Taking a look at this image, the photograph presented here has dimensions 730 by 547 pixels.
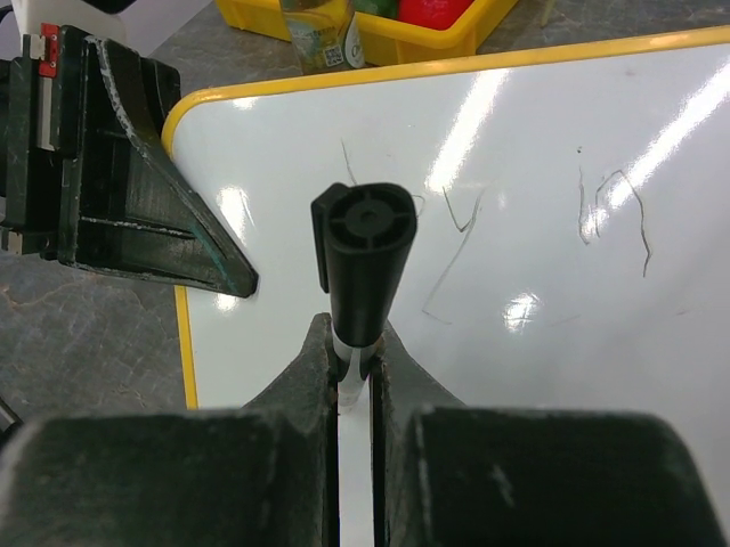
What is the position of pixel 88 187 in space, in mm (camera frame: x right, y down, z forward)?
(-120, -38, 193)

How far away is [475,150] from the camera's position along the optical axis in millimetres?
180

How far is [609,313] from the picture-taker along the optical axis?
0.176m

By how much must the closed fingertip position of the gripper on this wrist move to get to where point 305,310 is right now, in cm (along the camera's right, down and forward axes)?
(-2.4, -0.2, 5.4)

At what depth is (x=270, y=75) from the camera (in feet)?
1.722

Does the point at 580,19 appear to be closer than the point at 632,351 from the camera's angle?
No

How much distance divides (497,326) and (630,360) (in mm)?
53

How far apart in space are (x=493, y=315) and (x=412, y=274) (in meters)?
0.038

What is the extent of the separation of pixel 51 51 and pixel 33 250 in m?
0.081

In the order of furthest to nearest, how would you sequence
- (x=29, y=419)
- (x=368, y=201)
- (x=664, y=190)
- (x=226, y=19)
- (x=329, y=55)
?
(x=226, y=19)
(x=329, y=55)
(x=29, y=419)
(x=664, y=190)
(x=368, y=201)

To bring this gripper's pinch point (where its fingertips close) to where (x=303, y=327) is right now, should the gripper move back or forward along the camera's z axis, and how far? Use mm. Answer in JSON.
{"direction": "forward", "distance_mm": 55}

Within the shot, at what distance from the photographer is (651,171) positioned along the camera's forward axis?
0.547 ft

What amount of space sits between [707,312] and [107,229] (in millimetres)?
255

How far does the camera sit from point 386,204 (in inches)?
2.51

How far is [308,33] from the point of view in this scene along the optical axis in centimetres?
40.3

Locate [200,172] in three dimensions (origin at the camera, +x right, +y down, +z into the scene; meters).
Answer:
(-0.075, -0.047, 0.205)

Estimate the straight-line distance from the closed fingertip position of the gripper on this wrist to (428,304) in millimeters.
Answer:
52

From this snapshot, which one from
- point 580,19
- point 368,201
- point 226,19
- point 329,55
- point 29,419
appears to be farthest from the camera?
point 226,19

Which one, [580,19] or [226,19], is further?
[226,19]

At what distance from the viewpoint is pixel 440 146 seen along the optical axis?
18.2 cm

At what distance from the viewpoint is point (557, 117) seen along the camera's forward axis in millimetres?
172

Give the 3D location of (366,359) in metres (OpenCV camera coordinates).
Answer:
(0.001, 0.021, 0.110)

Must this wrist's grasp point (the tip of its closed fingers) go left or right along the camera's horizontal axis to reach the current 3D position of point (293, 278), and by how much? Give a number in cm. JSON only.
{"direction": "left", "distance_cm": 2.9}

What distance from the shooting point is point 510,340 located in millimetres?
185

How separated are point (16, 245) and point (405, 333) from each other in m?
0.167

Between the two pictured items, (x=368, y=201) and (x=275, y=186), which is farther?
(x=275, y=186)

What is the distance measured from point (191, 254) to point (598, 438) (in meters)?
0.197
